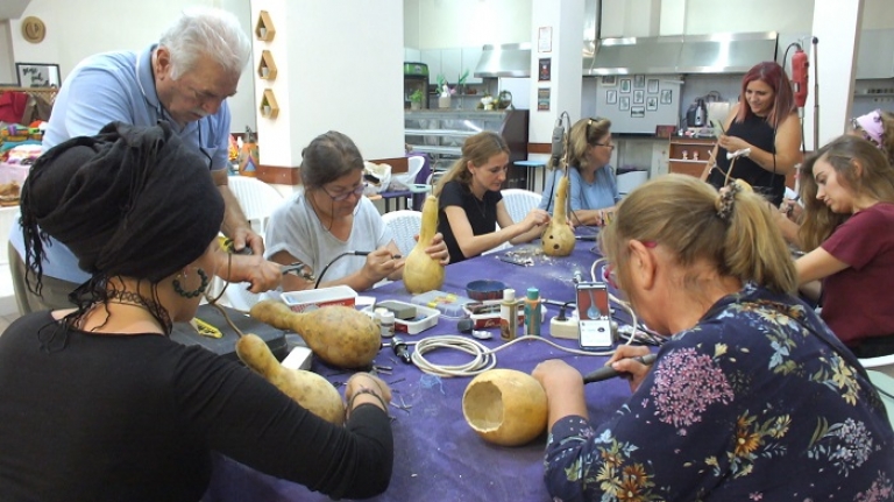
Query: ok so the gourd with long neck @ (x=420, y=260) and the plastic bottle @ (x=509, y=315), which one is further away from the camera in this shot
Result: gourd with long neck
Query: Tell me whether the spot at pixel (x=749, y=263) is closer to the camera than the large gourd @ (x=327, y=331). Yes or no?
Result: Yes
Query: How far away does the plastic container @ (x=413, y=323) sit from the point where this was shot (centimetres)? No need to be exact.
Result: 195
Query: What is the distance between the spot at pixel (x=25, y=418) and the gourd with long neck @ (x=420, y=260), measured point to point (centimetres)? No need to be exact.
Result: 118
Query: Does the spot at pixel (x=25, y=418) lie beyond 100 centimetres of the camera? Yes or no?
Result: Yes
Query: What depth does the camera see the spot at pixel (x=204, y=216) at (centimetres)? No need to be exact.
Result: 130
